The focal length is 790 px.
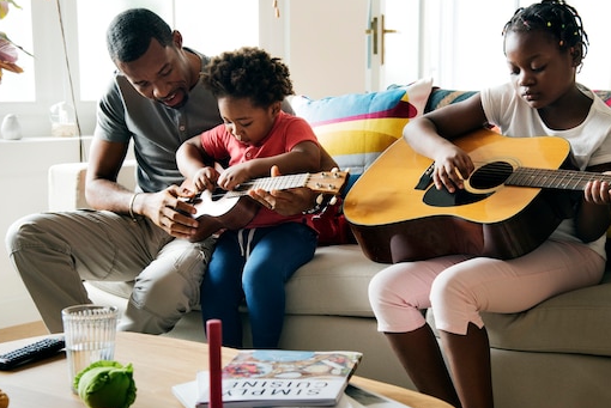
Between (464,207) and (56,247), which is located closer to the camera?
(464,207)

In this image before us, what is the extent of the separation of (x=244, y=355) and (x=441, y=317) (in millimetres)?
512

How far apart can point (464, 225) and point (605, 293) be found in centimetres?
30

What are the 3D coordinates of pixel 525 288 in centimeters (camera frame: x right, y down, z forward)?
(43, 17, 156)

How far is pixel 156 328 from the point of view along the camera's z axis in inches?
74.9

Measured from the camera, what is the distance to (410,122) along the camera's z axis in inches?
78.2

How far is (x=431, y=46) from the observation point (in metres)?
4.52

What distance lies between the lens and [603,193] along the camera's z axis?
144 centimetres

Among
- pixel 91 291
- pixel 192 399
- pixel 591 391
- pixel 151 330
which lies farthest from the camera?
pixel 91 291

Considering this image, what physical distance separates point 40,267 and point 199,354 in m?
0.76

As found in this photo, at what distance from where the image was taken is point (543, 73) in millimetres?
1666

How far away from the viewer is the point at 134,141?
220cm

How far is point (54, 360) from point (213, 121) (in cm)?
94

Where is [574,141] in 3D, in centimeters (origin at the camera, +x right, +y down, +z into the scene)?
(58, -13, 170)

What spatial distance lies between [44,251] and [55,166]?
51cm

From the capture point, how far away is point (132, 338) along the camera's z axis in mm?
1447

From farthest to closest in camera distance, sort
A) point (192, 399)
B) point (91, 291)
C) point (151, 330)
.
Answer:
point (91, 291) > point (151, 330) > point (192, 399)

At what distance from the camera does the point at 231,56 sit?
190 centimetres

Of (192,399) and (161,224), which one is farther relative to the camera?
(161,224)

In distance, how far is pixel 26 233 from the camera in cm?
195

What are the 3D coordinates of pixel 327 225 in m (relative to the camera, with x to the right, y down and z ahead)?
(0.06, 0.06, 2.15)

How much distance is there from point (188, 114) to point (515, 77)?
86 centimetres
